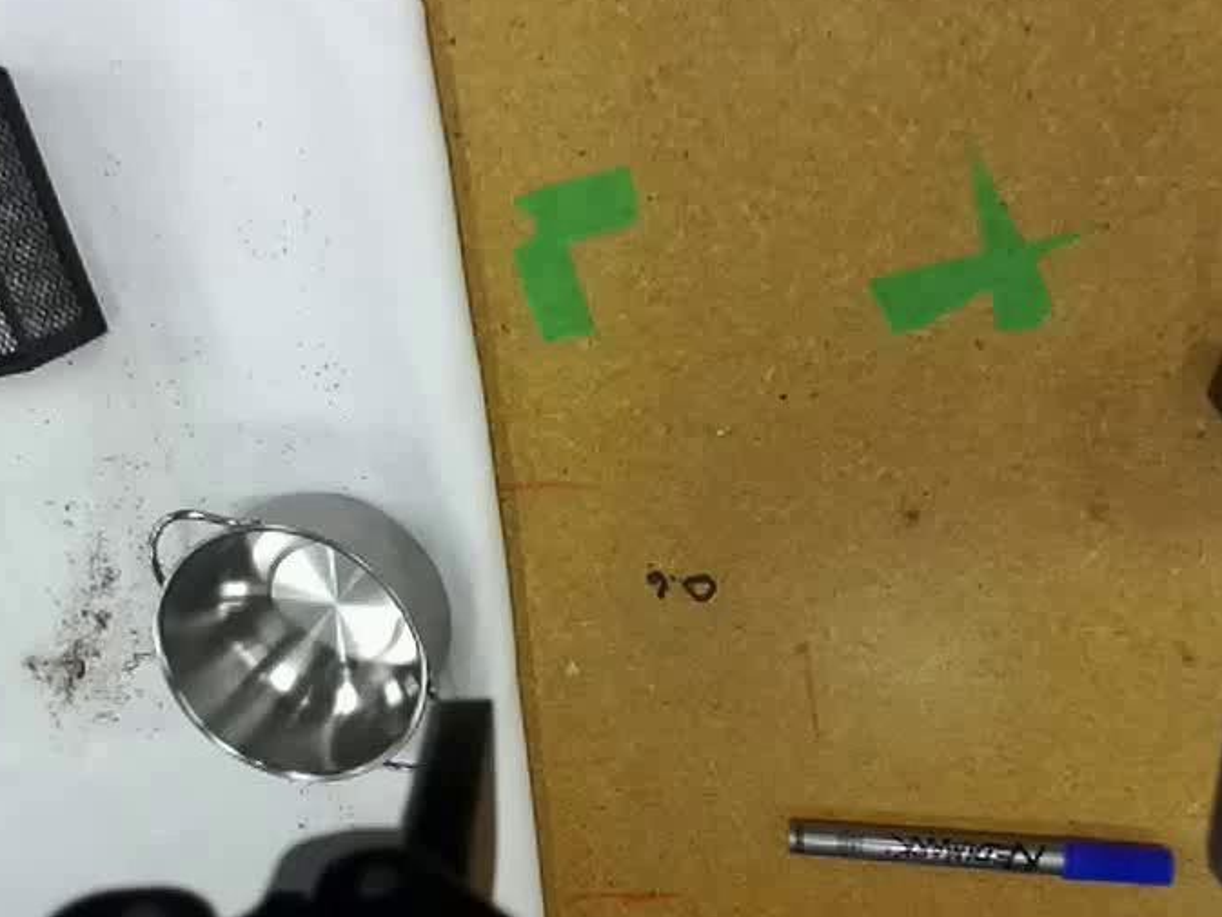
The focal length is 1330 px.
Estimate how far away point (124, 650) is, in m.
0.630
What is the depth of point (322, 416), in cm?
56.3
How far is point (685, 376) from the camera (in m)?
0.532
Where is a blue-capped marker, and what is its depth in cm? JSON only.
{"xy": [979, 852], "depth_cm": 57.9}
